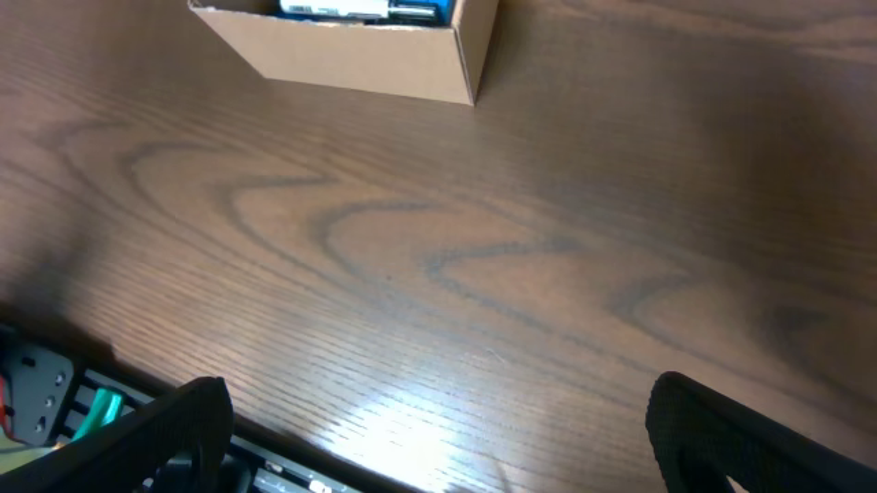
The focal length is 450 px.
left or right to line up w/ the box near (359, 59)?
Relative to the gripper, the box near (359, 59) is on the left.

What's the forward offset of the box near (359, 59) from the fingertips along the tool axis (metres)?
The axial distance from the jaws to the box near (359, 59) is 0.27 metres.

